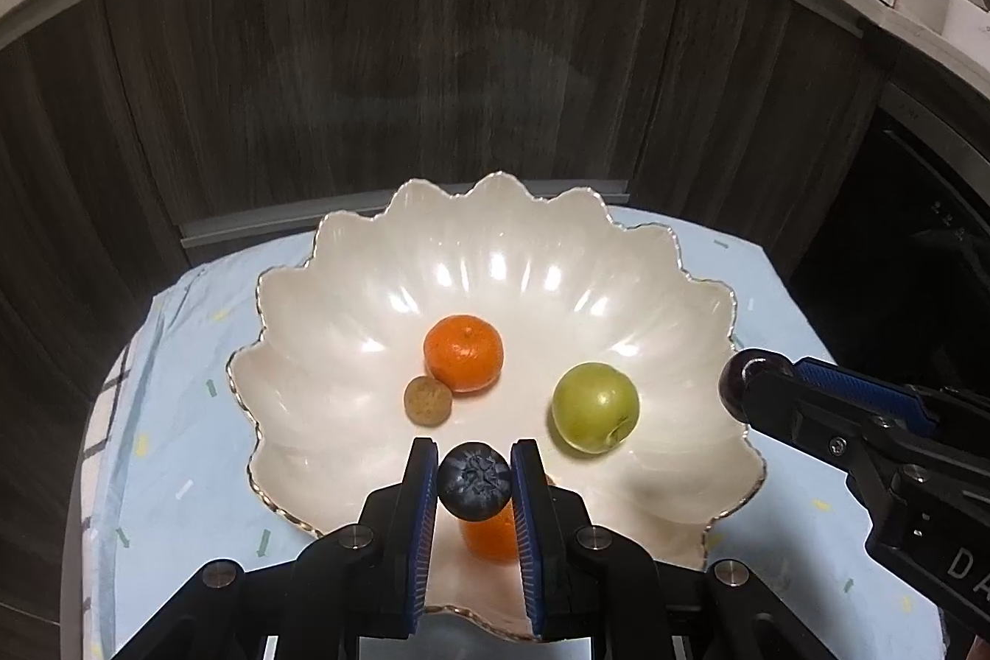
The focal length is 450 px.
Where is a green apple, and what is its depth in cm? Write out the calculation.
Location: (595, 401)
Endpoints: (562, 438), (625, 375)
Apparent size = sqrt((625 - 562)**2 + (438 - 375)**2) = 89 px
Real size ~ 4.6 cm
Depth = focal length * real size / apparent size = 450 * 4.6 / 89 = 23.3 cm
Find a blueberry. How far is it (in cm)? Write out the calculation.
Location: (472, 474)
Endpoints: (474, 442), (474, 521)
Apparent size = 521 - 442 = 79 px
Real size ~ 2.1 cm
Depth = focal length * real size / apparent size = 450 * 2.1 / 79 = 12.0 cm
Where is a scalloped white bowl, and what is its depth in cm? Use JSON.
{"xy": [571, 287], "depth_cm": 31.2}
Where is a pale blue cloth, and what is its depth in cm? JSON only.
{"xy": [177, 504], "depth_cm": 20.9}
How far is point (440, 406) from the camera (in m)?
0.24
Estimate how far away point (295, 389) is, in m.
0.23
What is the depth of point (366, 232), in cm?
28.5
